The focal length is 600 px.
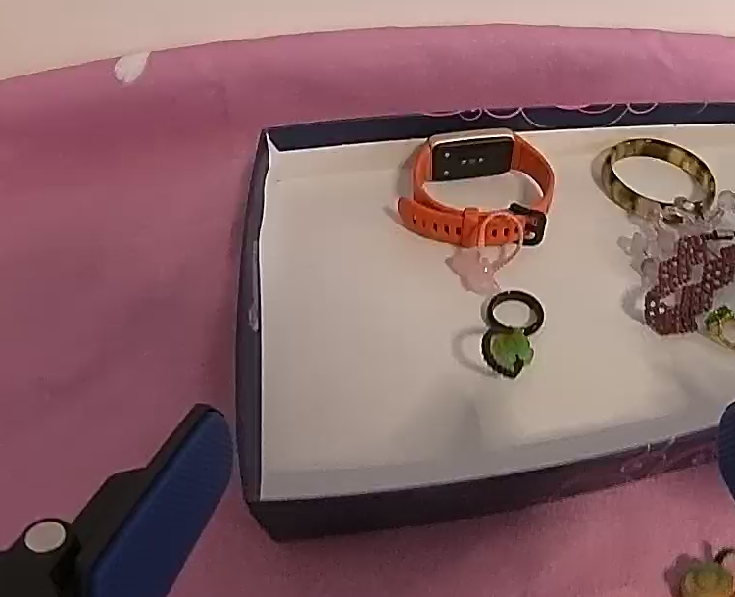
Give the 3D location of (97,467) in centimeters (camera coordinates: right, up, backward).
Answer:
(-9.9, -6.2, -19.7)

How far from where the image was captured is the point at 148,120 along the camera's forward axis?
33.1 cm

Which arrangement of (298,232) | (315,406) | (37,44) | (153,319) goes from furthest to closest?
1. (37,44)
2. (298,232)
3. (153,319)
4. (315,406)

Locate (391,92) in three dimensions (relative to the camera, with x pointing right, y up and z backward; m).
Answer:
(0.012, 0.119, -0.336)

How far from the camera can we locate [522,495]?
0.555ft

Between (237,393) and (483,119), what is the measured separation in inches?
7.22

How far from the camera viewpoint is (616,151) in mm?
289

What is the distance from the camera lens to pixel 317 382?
0.709ft

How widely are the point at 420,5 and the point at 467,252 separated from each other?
0.554 ft

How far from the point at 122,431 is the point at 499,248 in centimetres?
17.2

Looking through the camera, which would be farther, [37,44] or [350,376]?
[37,44]

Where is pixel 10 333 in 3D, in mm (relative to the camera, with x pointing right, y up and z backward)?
(-165, -20, -241)

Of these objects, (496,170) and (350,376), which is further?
(496,170)

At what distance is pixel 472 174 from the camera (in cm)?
28.5

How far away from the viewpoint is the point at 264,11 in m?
0.32

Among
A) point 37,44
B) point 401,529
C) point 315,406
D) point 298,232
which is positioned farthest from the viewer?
point 37,44

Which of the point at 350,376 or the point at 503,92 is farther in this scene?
the point at 503,92

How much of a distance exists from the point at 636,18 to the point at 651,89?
0.161ft

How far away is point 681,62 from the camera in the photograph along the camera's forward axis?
1.076 feet

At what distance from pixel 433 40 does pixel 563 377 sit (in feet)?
0.70

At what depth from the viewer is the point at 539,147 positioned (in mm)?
292

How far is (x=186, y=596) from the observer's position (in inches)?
6.53

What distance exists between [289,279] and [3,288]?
5.93 inches
